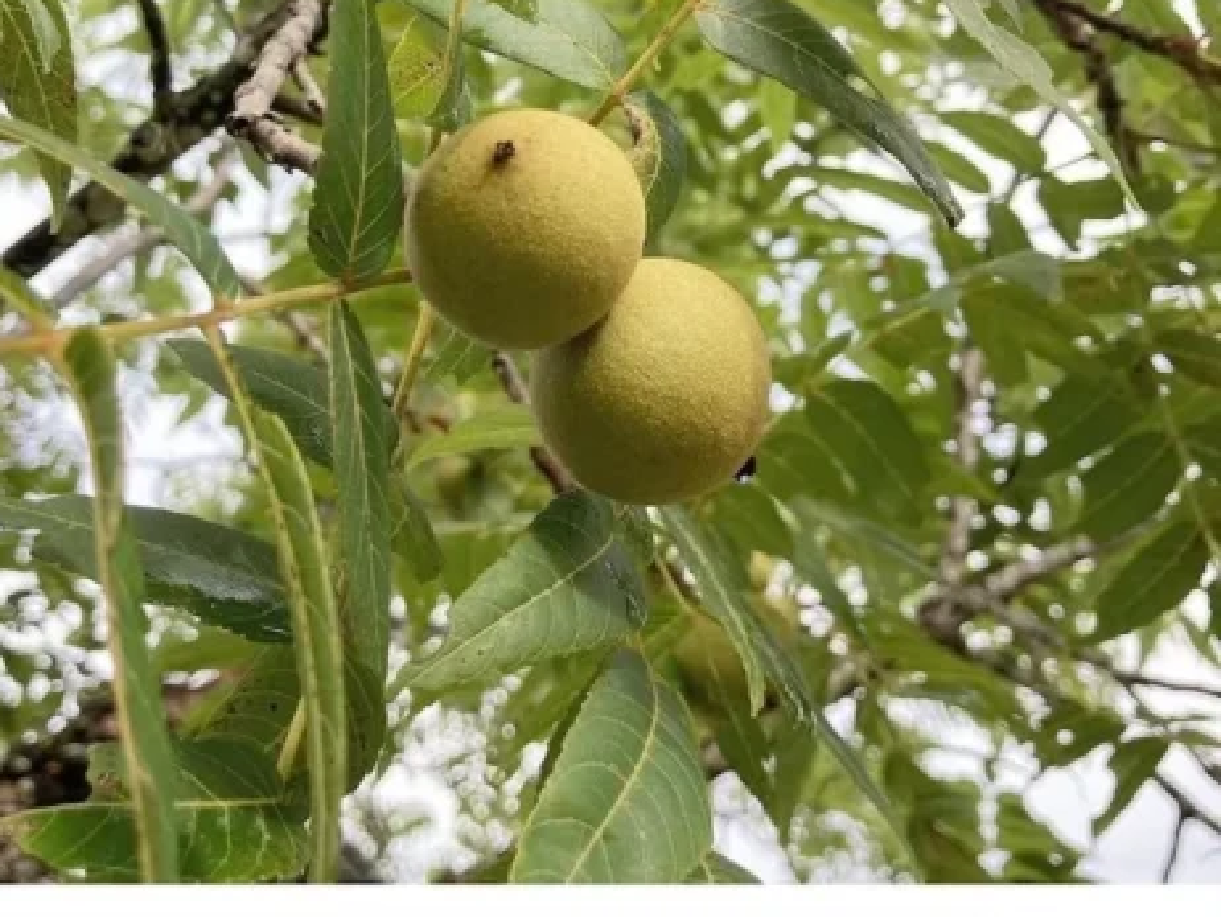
Input: For this image, determine the depth of the green walnut seen at [659, 389].
A. 502 millimeters
B. 281 millimeters
Output: A.
Input: How far does the green leaf seen at [128, 614] lie from the point of view of this shot?
A. 391 millimeters
B. 796 millimeters
C. 1621 millimeters
Output: A.
Input: If I'm looking through this camera, how far away is the sunlit leaf seen at [619, 788]?
A. 679 millimeters
B. 336 millimeters
C. 477 millimeters
D. 965 millimeters
Output: C.
Input: Does the spot at [691, 466] fall at a range of less than 250 millimeters from the camera?
A. No
B. Yes
Output: A.
Input: Measure how far the green leaf seen at [128, 614] and the spot at [508, 141] are from each other.
A. 137 millimeters
B. 242 millimeters
Output: A.
Input: i need the depth for the spot at [532, 305]
A. 484 millimeters
B. 244 millimeters
Output: A.
